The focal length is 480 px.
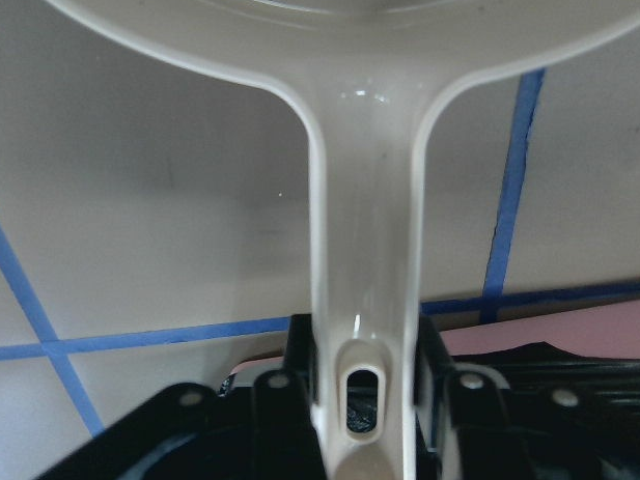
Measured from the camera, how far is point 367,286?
0.148 metres

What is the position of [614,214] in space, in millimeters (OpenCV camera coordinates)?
(141, -12, 227)

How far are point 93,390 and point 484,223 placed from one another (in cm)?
21.4

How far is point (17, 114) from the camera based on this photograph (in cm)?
18.0

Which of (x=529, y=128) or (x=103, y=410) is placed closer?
(x=529, y=128)

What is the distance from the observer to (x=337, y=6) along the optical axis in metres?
0.151

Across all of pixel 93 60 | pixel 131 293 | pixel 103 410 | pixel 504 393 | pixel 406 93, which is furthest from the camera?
pixel 103 410

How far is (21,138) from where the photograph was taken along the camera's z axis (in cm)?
18.5

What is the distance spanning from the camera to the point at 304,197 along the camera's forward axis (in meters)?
0.208

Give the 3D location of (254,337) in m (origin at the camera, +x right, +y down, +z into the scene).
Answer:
(-0.033, 0.049, 0.244)

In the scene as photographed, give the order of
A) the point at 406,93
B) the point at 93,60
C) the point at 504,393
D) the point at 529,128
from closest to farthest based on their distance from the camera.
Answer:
the point at 504,393
the point at 406,93
the point at 93,60
the point at 529,128

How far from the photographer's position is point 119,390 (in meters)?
0.251

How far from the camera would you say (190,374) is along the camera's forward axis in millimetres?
251

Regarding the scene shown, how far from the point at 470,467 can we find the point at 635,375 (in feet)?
0.587

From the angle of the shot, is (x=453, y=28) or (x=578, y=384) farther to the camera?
(x=578, y=384)

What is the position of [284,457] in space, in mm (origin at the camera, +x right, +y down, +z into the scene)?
(-6, 37, 81)

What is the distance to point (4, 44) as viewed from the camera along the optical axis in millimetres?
168

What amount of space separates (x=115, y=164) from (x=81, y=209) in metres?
0.026

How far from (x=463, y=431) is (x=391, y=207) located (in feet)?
0.233

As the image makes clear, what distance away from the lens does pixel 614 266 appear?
0.242 meters

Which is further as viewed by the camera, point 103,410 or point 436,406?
point 103,410

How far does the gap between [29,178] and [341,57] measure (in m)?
0.137
